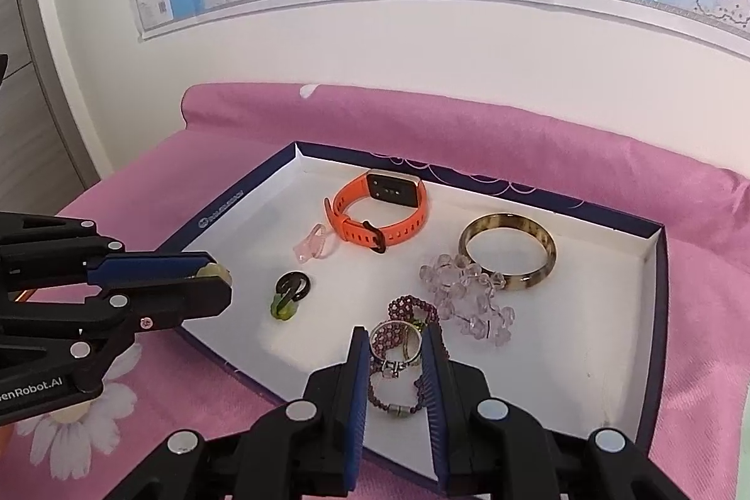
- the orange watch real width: 7 centimetres.
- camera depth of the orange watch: 27 centimetres.
